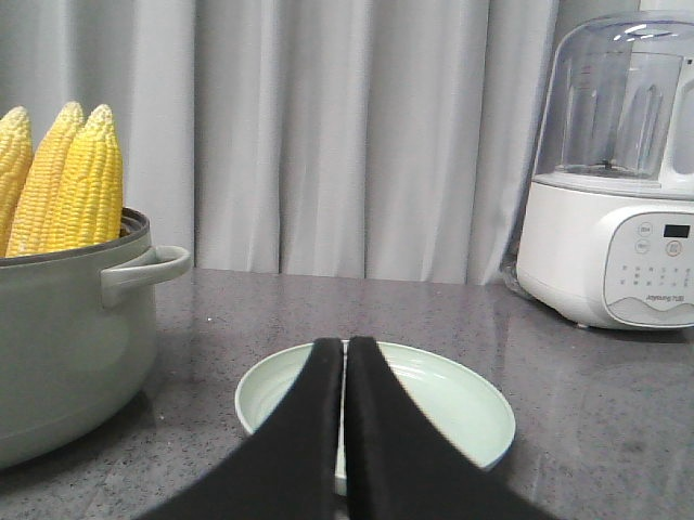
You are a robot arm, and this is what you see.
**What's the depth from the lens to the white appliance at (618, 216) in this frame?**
0.596 m

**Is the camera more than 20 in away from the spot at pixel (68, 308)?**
No

